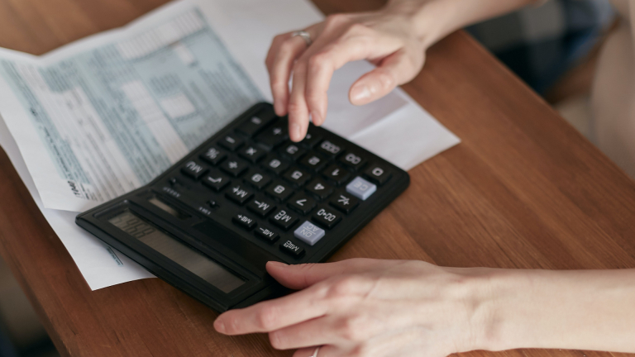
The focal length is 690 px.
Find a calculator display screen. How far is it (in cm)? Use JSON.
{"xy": [176, 251], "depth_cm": 40.8}
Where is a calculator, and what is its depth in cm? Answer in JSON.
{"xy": [247, 209], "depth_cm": 43.4}
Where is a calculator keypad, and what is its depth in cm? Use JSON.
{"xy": [282, 183], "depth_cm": 44.6}
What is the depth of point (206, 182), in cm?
44.9
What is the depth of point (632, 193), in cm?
45.3
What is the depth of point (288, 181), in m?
0.448
